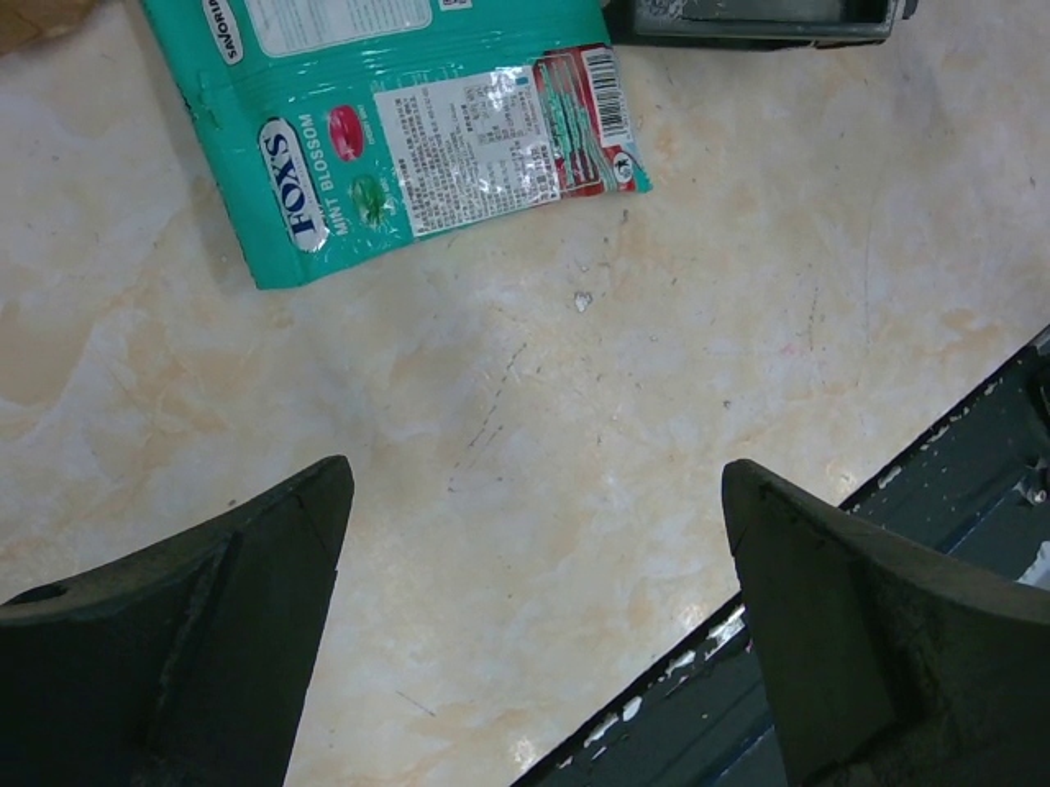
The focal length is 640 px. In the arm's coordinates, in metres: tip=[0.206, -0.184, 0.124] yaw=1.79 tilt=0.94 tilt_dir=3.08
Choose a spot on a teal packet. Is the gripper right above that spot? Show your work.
Teal packet: at (369, 127)
Going straight down, the gripper lands at: (441, 447)
Error right in the picture ≈ -0.031 m
Error up in the picture ≈ 0.111 m
Picture right, in the arm's axes = (cos(yaw), sin(yaw)) = (cos(1.79), sin(1.79)) = (-0.217, 0.976)
Picture up, in the arm's axes = (-sin(yaw), cos(yaw)) = (-0.976, -0.217)
Move = error right × picture right + error up × picture up = -0.031 × (-0.217, 0.976) + 0.111 × (-0.976, -0.217) = (-0.102, -0.054) m
Target = tip + move = (0.206, -0.184) + (-0.102, -0.054) = (0.104, -0.238) m
Length of the move = √((-0.102)² + (-0.054)²) = 0.115 m
Lined up (within 0.02 m)? 0.115 ≥ 0.02, so no
